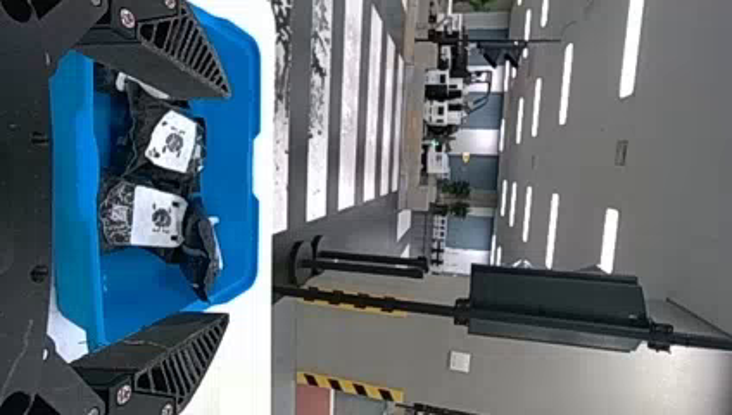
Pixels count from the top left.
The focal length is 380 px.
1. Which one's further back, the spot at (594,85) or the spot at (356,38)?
The spot at (594,85)
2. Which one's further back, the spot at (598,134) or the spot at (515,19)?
The spot at (515,19)
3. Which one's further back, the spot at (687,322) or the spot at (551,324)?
The spot at (687,322)
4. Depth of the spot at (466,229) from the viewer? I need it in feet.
35.5 feet
